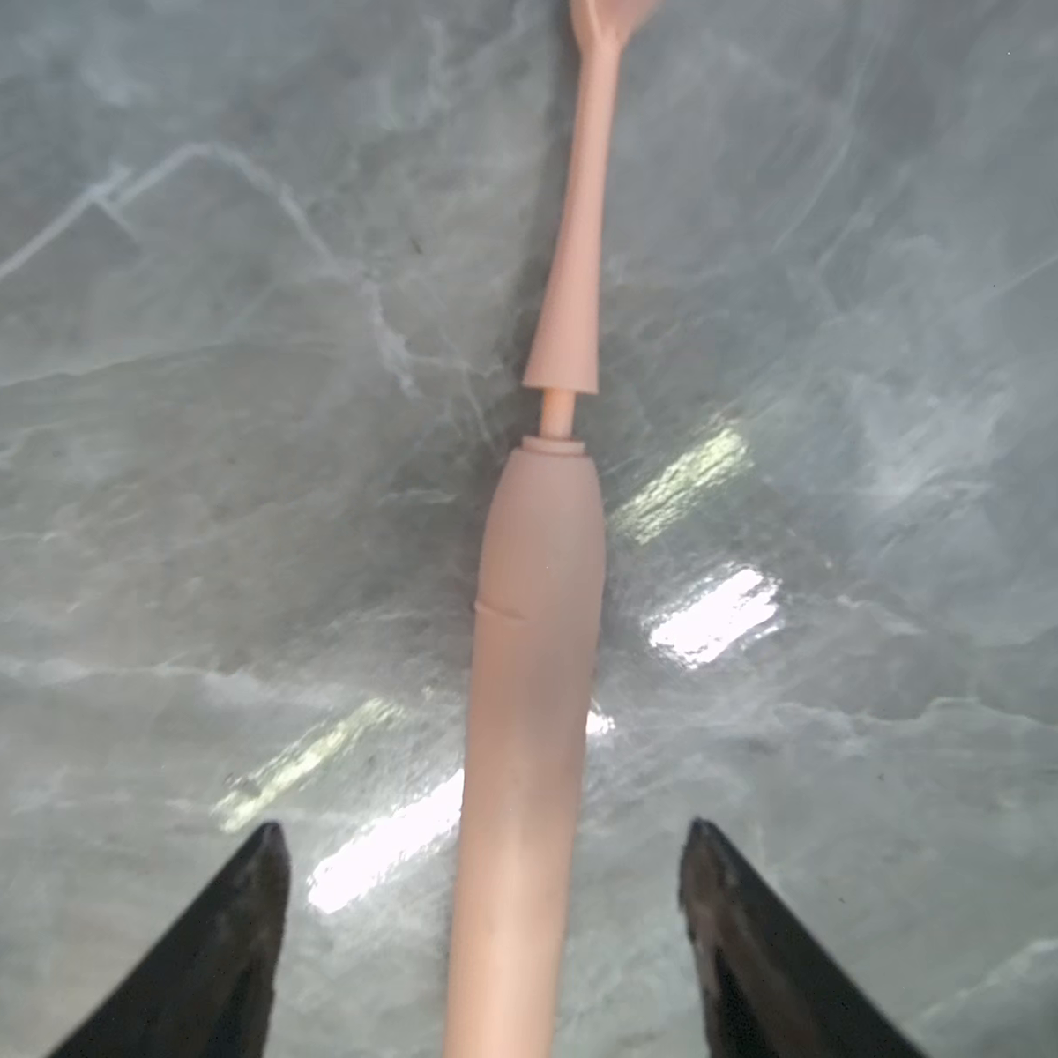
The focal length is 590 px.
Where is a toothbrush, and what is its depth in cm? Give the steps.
Position in the image: (541, 553)
Endpoints: (487, 522), (603, 534)
Span in the image = sqrt((603 - 487)^2 + (534 - 522)^2) = 117 px
Physical span ≈ 2.1 cm
Depth = focal length * physical span / span in the image = 590 * 2.1 / 117 = 10.6 cm
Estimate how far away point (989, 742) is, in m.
0.130
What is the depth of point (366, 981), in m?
0.148
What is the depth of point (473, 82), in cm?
11.0
